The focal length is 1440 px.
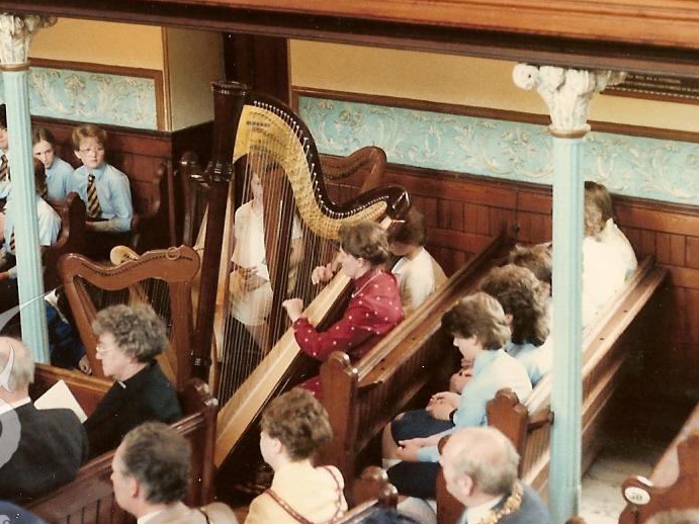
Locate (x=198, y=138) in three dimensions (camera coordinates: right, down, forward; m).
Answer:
(-1.02, -0.84, 9.69)

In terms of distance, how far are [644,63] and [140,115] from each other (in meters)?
5.44

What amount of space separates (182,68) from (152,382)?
4249mm

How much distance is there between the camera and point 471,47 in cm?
505

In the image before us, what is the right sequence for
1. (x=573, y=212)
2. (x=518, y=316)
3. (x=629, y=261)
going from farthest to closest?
(x=629, y=261) > (x=518, y=316) > (x=573, y=212)

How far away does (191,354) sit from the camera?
21.5 ft

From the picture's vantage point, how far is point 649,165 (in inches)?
311

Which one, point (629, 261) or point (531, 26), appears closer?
point (531, 26)

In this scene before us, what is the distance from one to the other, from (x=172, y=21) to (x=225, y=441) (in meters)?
2.08

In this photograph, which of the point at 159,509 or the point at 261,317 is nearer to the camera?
the point at 159,509

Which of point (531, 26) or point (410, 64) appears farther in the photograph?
point (410, 64)

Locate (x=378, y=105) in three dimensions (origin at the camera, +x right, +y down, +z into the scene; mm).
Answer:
(181, -964, 8847)

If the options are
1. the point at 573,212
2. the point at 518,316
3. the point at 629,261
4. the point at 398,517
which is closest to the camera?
the point at 398,517

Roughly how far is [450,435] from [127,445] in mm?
1272

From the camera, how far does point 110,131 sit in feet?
31.9

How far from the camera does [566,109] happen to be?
5.09 meters

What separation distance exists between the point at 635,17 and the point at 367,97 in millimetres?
4362

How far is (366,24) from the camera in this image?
5.26 m

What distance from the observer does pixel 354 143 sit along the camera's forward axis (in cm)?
900

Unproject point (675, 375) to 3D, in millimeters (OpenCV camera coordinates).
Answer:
(1793, 626, 7907)

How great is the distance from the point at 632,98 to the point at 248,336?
8.25 ft

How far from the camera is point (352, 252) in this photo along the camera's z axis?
6.63 meters

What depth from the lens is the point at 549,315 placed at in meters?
6.48
